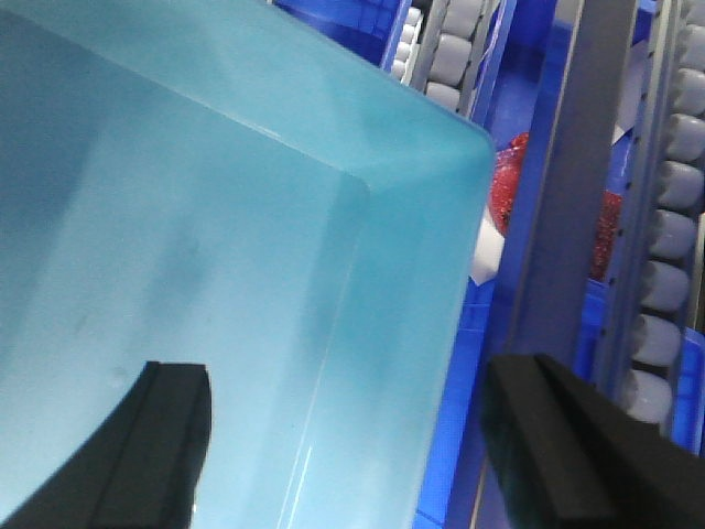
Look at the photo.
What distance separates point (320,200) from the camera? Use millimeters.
Roughly 304 mm
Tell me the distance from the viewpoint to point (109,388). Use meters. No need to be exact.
Roughly 0.25 m
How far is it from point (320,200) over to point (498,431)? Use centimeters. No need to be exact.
Roughly 21 cm
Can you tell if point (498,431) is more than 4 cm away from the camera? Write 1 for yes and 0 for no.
1
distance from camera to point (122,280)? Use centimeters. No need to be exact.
Roughly 25 cm
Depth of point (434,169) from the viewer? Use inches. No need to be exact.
Roughly 11 in
